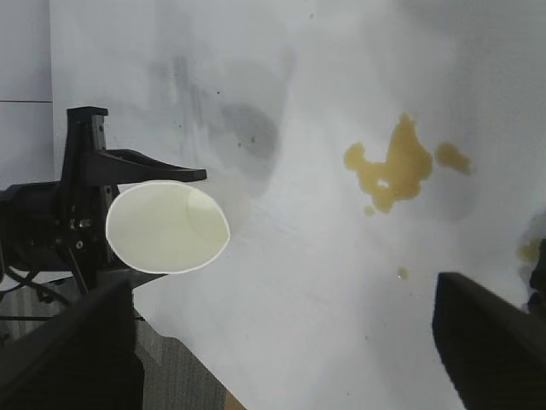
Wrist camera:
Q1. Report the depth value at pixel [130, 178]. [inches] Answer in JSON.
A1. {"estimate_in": 10.9}

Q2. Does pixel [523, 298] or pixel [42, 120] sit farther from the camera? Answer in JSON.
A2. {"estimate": "pixel [42, 120]"}

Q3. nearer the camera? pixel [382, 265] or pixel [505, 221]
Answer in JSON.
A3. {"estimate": "pixel [505, 221]"}

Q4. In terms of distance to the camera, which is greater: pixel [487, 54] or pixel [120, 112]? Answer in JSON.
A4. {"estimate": "pixel [120, 112]"}

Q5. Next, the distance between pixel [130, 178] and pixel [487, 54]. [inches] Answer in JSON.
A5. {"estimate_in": 8.8}

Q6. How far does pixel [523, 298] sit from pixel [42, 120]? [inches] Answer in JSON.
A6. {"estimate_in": 31.9}

